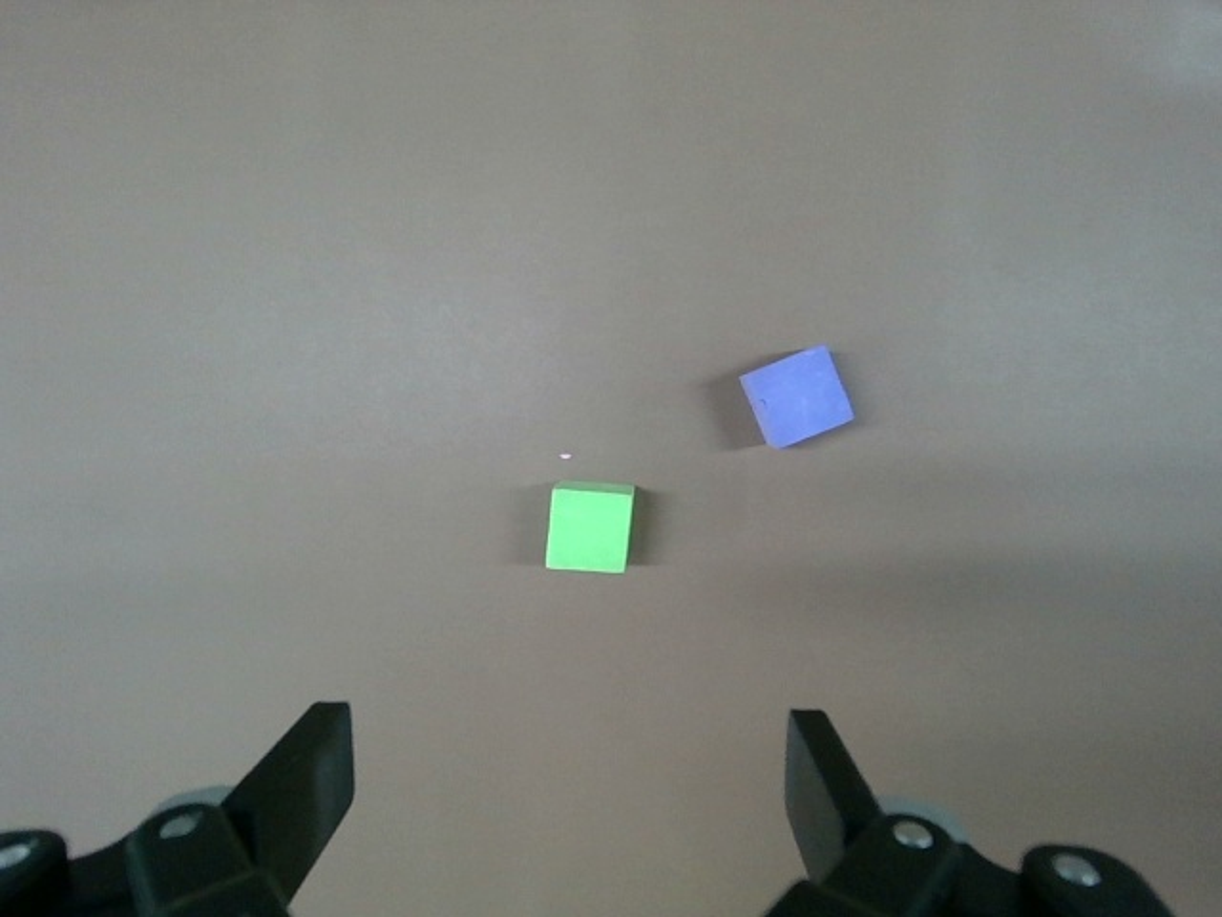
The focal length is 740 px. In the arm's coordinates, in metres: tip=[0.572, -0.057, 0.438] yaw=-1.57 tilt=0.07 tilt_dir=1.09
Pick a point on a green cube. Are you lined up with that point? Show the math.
Green cube: pixel (592, 514)
Where the gripper would land: (641, 513)
Offset right in the picture: about -0.033 m
Offset up in the picture: about 0.006 m
Picture right, in the arm's axes = (cos(yaw), sin(yaw)) = (cos(-1.57), sin(-1.57)) = (0.001, -1.000)
Picture up, in the arm's axes = (-sin(yaw), cos(yaw)) = (1.000, 0.001)
Move = offset right * picture right + offset up * picture up = -0.033 * (0.001, -1.000) + 0.006 * (1.000, 0.001) = (0.006, 0.033) m
Target = tip + move = (0.572, -0.057) + (0.006, 0.033) = (0.578, -0.024) m
Length of the move = sqrt(0.006^2 + 0.033^2) = 0.034 m
Lined up (within 0.02 m)? 0.034 >= 0.02, so no
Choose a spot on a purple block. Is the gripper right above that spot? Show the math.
Purple block: pixel (795, 392)
Where the gripper would land: (641, 513)
Offset right in the picture: about 0.115 m
Offset up in the picture: about 0.094 m
Picture right, in the arm's axes = (cos(yaw), sin(yaw)) = (cos(-1.57), sin(-1.57)) = (0.001, -1.000)
Picture up, in the arm's axes = (-sin(yaw), cos(yaw)) = (1.000, 0.001)
Move = offset right * picture right + offset up * picture up = 0.115 * (0.001, -1.000) + 0.094 * (1.000, 0.001) = (0.094, -0.115) m
Target = tip + move = (0.572, -0.057) + (0.094, -0.115) = (0.666, -0.172) m
Length of the move = sqrt(0.094^2 + (-0.115)^2) = 0.149 m
Lined up (within 0.02 m)? 0.149 >= 0.02, so no
